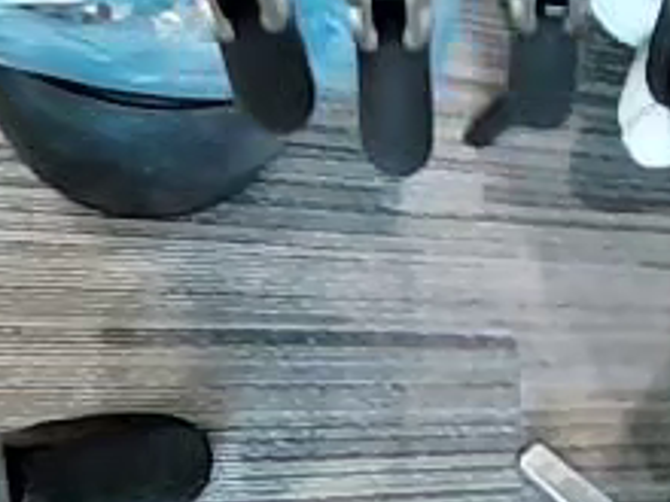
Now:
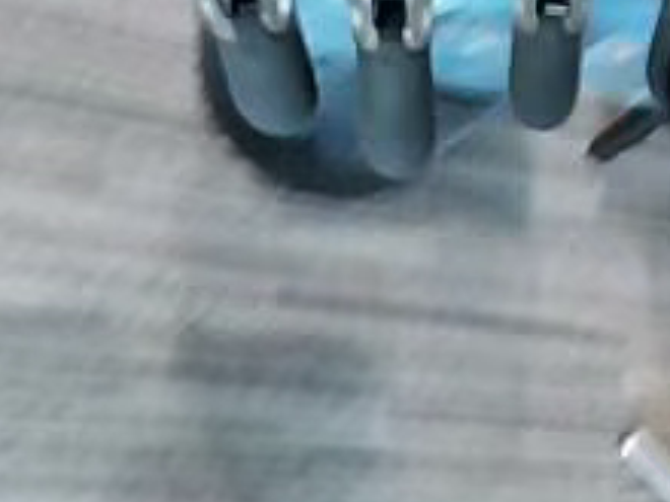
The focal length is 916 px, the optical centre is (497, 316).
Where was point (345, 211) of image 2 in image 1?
[177, 231]
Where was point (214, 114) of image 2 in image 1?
[9, 137]
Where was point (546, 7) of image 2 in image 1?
on the gripper
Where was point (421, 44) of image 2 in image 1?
on the gripper
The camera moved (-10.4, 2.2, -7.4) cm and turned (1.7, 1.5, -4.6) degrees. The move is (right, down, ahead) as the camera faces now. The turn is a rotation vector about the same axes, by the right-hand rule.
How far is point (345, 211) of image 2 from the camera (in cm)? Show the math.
Match in image 1: (177, 231)
Lens distortion: small
Corrected for the turn = (177, 231) rotated by (-1.7, -1.5, 4.6) degrees = (158, 231)
Disparity in x = 158 - 345 = -187 px
Pixels from centre = 158 - 497 = -339 px
Depth = (focal length * move right - pixels from centre * move ahead) / disparity = (916 * (-10.4) - (-339) * (-7.4)) / (-187) = (-9526.4 - 2508.6) / (-187) = -12035 / (-187) = 64.4 cm
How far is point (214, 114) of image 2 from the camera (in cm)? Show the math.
Match in image 1: (9, 137)
Lens distortion: small
Corrected for the turn = (9, 137) rotated by (-1.7, -1.5, 4.6) degrees = (-4, 123)
Disparity in x = -4 - 214 = -218 px
Pixels from centre = -4 - 497 = -501 px
Depth = (focal length * move right - pixels from centre * move ahead) / disparity = (916 * (-10.4) - (-501) * (-7.4)) / (-218) = (-9526.4 - 3707.4) / (-218) = -13233.8 / (-218) = 60.7 cm
